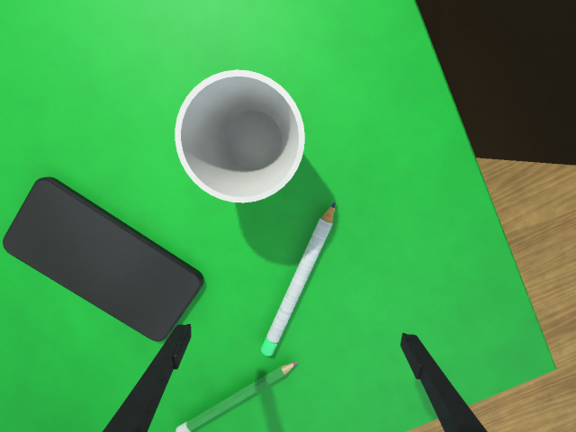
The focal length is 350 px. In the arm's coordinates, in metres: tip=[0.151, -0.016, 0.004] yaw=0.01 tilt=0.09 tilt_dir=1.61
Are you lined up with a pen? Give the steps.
Pen: at (298, 282)
Where the gripper would land: (293, 266)
Error right in the image ≈ 0.005 m
Error up in the image ≈ -0.008 m
Image right, in the arm's axes = (cos(yaw), sin(yaw)) = (cos(0.01), sin(0.01)) = (1.000, 0.010)
Image up, in the arm's axes = (-sin(yaw), cos(yaw)) = (-0.010, 1.000)
Move = error right · image right + error up · image up = 0.005 · (1.000, 0.010) + (-0.008) · (-0.010, 1.000) = (0.005, -0.008) m
Goal = tip + move = (0.151, -0.016) + (0.005, -0.008) = (0.156, -0.024) m
Distance to move = √(0.005² + (-0.008)²) = 0.009 m
Lined up (within 0.02 m)? 0.009 < 0.02, so yes
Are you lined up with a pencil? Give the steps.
Pencil: at (235, 398)
Where the gripper would land: (293, 266)
Error right in the image ≈ -0.041 m
Error up in the image ≈ -0.114 m
Image right, in the arm's axes = (cos(yaw), sin(yaw)) = (cos(0.01), sin(0.01)) = (1.000, 0.010)
Image up, in the arm's axes = (-sin(yaw), cos(yaw)) = (-0.010, 1.000)
Move = error right · image right + error up · image up = -0.041 · (1.000, 0.010) + (-0.114) · (-0.010, 1.000) = (-0.040, -0.114) m
Goal = tip + move = (0.151, -0.016) + (-0.040, -0.114) = (0.111, -0.130) m
Distance to move = √((-0.040)² + (-0.114)²) = 0.121 m
Lined up (within 0.02 m)? 0.121 ≥ 0.02, so no
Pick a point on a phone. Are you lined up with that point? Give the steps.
Phone: at (102, 259)
Where the gripper would land: (293, 266)
Error right in the image ≈ -0.145 m
Error up in the image ≈ 0.001 m
Image right, in the arm's axes = (cos(yaw), sin(yaw)) = (cos(0.01), sin(0.01)) = (1.000, 0.010)
Image up, in the arm's axes = (-sin(yaw), cos(yaw)) = (-0.010, 1.000)
Move = error right · image right + error up · image up = -0.145 · (1.000, 0.010) + 0.001 · (-0.010, 1.000) = (-0.145, 0.000) m
Goal = tip + move = (0.151, -0.016) + (-0.145, 0.000) = (0.006, -0.016) m
Distance to move = √((-0.145)² + 0.000²) = 0.145 m
Lined up (within 0.02 m)? 0.145 ≥ 0.02, so no
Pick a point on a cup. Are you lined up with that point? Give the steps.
Cup: at (239, 136)
Where the gripper would land: (293, 266)
Error right in the image ≈ -0.043 m
Error up in the image ≈ 0.097 m
Image right, in the arm's axes = (cos(yaw), sin(yaw)) = (cos(0.01), sin(0.01)) = (1.000, 0.010)
Image up, in the arm's axes = (-sin(yaw), cos(yaw)) = (-0.010, 1.000)
Move = error right · image right + error up · image up = -0.043 · (1.000, 0.010) + 0.097 · (-0.010, 1.000) = (-0.044, 0.097) m
Goal = tip + move = (0.151, -0.016) + (-0.044, 0.097) = (0.107, 0.081) m
Distance to move = √((-0.044)² + 0.097²) = 0.107 m
Lined up (within 0.02 m)? 0.107 ≥ 0.02, so no
